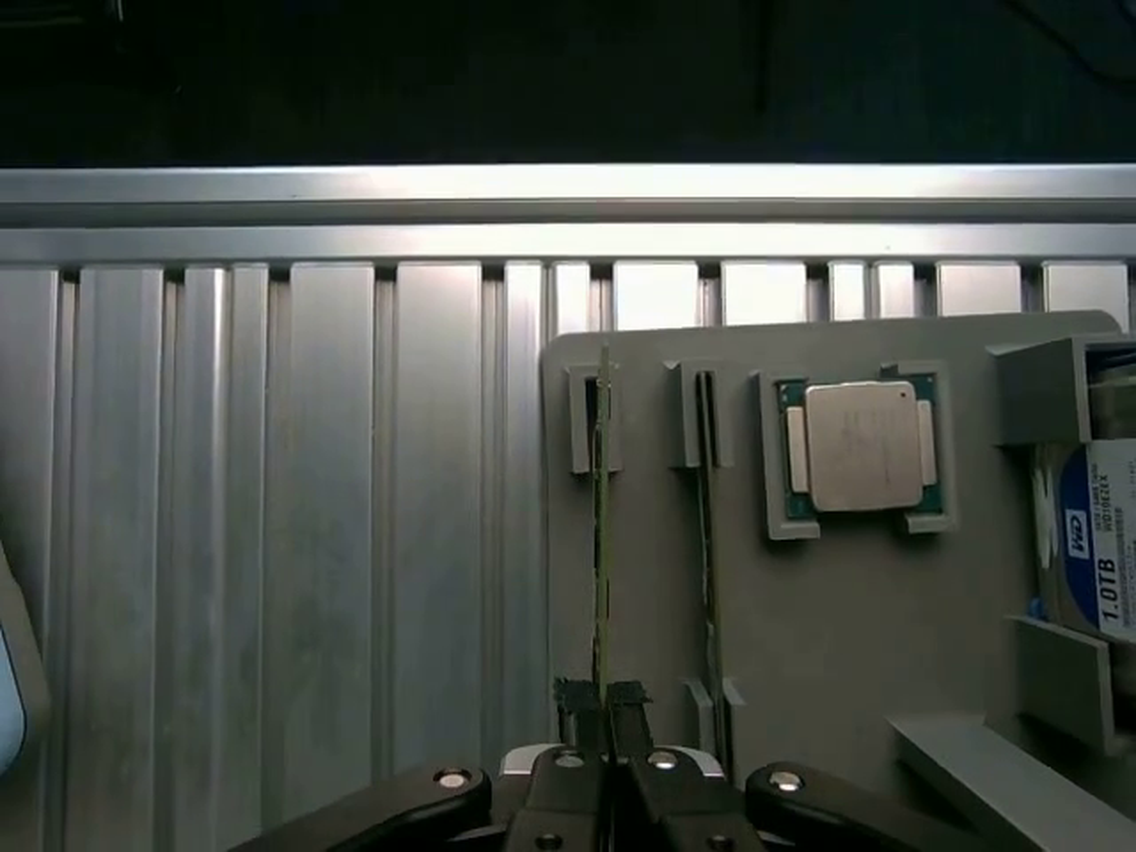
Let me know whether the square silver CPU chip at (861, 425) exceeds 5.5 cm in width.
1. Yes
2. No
2. No
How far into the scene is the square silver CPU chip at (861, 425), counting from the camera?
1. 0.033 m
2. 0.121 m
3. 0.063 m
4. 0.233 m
4. 0.233 m
